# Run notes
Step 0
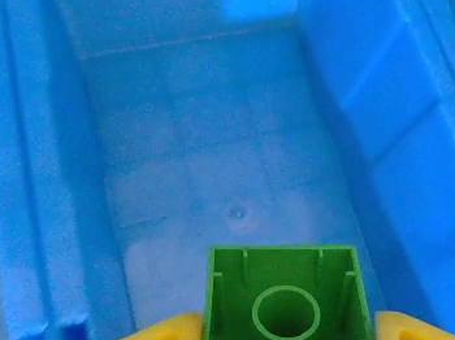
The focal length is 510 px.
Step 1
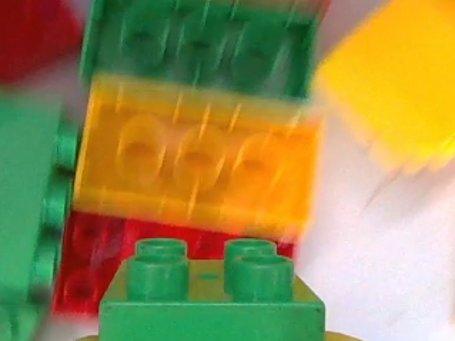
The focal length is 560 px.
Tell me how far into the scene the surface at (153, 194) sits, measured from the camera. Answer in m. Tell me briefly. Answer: The camera sees the surface at (153, 194) at a depth of 0.151 m.
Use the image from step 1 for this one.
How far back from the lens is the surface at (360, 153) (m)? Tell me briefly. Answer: Along the camera's viewing axis, the surface at (360, 153) is 0.179 m out.
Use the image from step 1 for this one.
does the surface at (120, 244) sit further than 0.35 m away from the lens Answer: no
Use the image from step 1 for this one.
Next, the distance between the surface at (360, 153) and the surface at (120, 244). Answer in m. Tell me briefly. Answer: The distance separating the surface at (360, 153) and the surface at (120, 244) is roughly 0.080 m.
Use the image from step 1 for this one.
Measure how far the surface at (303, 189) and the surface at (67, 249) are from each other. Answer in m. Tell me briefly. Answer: The surface at (67, 249) lies at a distance from the surface at (303, 189) of about 0.066 m.
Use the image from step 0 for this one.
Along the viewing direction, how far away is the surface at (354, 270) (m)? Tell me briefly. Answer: The surface at (354, 270) lies at roughly 0.095 m from the camera.
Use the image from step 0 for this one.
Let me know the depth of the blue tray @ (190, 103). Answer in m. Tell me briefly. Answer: The distance between the lens and the blue tray @ (190, 103) is 0.291 m.
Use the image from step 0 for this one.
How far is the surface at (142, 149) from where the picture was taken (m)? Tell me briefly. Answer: The surface at (142, 149) lies at roughly 0.280 m from the camera.
